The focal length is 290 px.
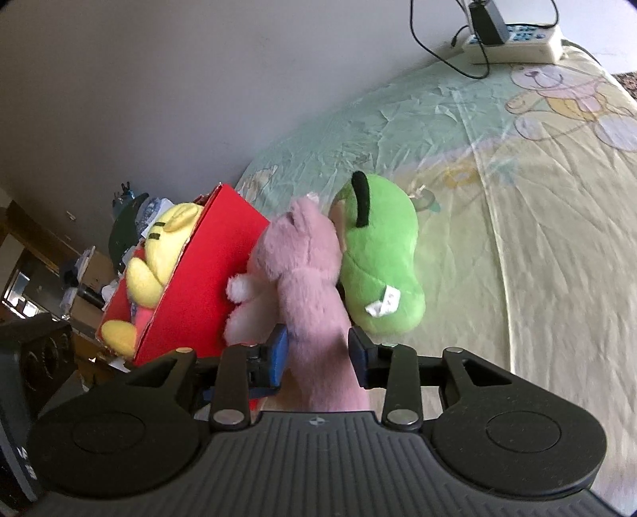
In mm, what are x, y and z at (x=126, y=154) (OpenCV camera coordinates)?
(-655, -358, 804)

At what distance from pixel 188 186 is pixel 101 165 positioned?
43.6 cm

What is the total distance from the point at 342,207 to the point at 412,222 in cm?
5.3

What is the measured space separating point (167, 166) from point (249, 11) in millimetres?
577

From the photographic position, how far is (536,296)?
15.0 cm

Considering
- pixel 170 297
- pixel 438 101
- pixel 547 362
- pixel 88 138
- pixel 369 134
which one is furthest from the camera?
pixel 88 138

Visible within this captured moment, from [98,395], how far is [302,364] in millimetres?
92

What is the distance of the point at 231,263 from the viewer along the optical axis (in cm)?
26.5

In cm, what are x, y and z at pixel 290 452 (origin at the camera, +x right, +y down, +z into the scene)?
(-0.5, 3.6, 4.6)

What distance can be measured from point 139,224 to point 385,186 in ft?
2.585

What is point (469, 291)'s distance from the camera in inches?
7.38

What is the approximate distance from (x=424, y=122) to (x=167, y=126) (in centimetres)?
68.0

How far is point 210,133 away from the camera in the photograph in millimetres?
685

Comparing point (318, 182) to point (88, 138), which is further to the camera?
point (88, 138)

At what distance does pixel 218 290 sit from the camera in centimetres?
25.0

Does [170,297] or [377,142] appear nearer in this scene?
[170,297]

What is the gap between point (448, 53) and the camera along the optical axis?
390 millimetres

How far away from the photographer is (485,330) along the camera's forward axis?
0.541 ft

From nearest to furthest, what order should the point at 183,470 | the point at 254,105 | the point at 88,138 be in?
the point at 183,470 → the point at 254,105 → the point at 88,138

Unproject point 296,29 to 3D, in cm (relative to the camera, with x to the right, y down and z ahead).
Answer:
(-3.9, -42.8, 42.5)

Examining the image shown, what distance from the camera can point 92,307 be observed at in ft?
3.224

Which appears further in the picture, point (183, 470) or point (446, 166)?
point (446, 166)

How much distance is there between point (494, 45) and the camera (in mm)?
271
